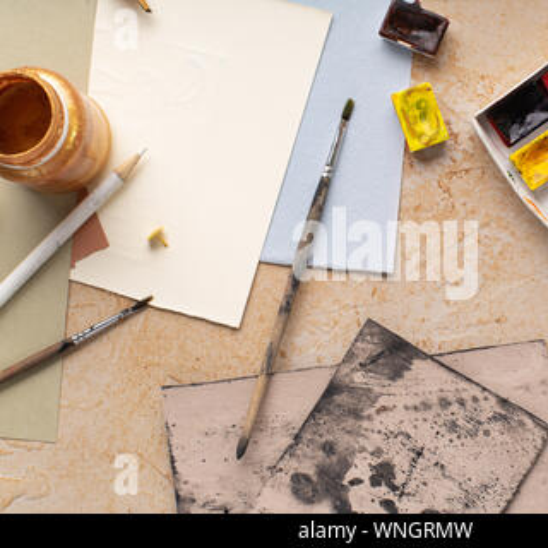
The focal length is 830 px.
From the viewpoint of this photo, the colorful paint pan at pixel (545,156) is 15 inches away.
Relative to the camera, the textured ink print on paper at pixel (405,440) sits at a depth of 15 inches.
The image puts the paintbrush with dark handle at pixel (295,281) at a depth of 16 inches.
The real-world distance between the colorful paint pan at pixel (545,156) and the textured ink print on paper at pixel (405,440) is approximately 6 inches.
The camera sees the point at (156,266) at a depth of 16 inches.
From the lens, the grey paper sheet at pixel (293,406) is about 16 inches away.
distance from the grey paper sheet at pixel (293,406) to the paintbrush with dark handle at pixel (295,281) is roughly 2 inches
